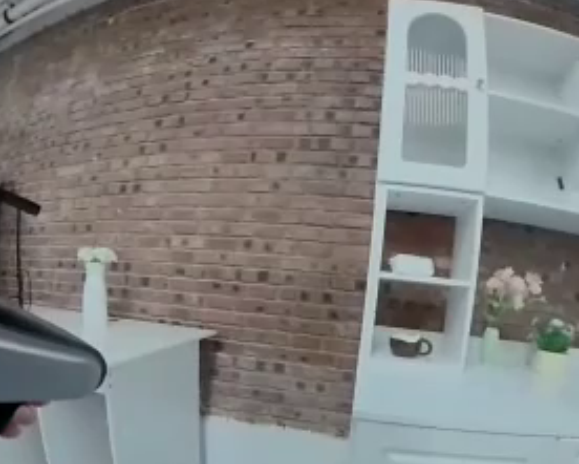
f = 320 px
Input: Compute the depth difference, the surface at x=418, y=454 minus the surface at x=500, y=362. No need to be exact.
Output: -44 centimeters.
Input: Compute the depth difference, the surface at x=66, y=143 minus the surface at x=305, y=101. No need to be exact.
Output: 28 centimeters.
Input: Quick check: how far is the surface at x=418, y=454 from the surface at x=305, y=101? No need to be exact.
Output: 126 centimeters.
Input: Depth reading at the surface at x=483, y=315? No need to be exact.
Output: 101 centimeters.
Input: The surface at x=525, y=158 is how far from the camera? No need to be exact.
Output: 99 centimeters.
